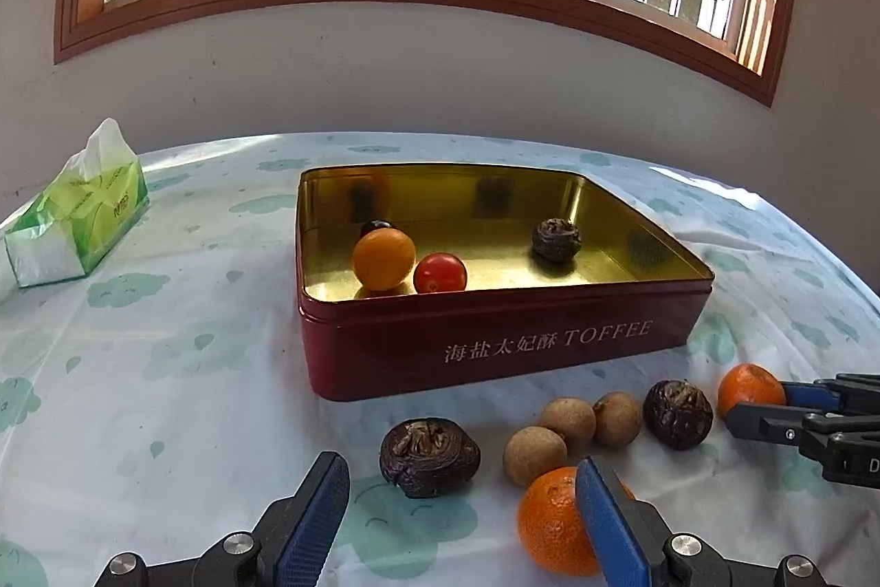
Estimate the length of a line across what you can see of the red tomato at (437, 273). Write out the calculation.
Actual size ≈ 2.9 cm
Edge pixels: (414, 273), (467, 273)
Apparent size = 467 - 414 = 53 px
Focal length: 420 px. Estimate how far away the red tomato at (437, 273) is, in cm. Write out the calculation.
Depth = focal length × actual size / apparent size = 420 × 2.9 / 53 = 23.0 cm
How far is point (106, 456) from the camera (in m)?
0.133
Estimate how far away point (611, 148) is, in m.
0.734
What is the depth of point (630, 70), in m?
0.630
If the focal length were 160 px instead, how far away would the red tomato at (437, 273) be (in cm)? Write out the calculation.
Depth = focal length × actual size / apparent size = 160 × 2.9 / 53 = 8.8 cm
